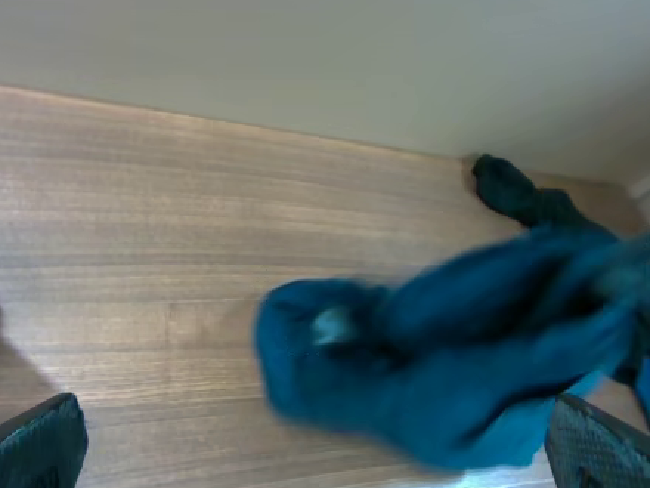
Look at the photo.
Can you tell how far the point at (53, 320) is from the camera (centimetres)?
43.9
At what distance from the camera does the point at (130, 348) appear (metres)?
0.452
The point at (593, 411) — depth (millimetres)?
83
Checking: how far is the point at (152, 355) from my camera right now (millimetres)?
457
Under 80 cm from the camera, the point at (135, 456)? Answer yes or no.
Yes
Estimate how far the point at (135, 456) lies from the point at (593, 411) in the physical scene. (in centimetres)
41.3
